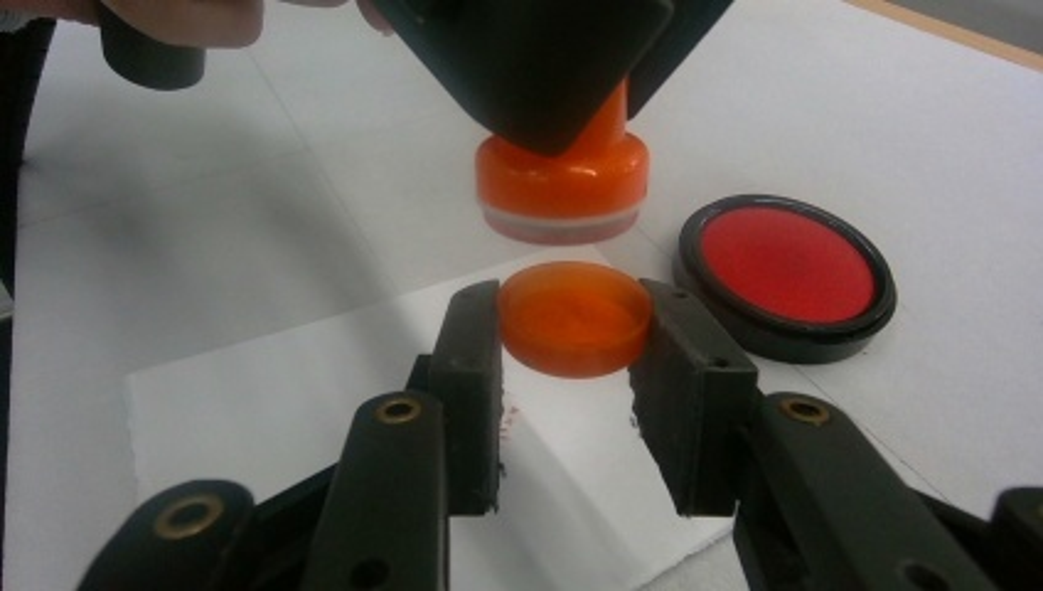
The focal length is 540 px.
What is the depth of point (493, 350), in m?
0.070
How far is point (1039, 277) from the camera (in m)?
0.192
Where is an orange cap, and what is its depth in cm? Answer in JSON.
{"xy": [574, 304], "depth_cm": 8.1}
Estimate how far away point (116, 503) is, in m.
0.126
